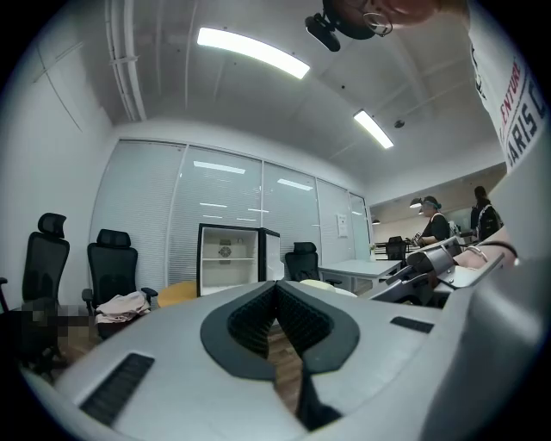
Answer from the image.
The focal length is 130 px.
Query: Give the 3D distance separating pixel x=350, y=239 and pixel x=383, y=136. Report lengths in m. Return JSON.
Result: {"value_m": 2.09}
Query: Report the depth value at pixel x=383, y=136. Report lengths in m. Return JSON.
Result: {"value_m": 1.64}
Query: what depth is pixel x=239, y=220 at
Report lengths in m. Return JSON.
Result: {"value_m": 1.50}
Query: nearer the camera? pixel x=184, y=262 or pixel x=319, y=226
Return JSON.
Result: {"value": "pixel x=184, y=262"}
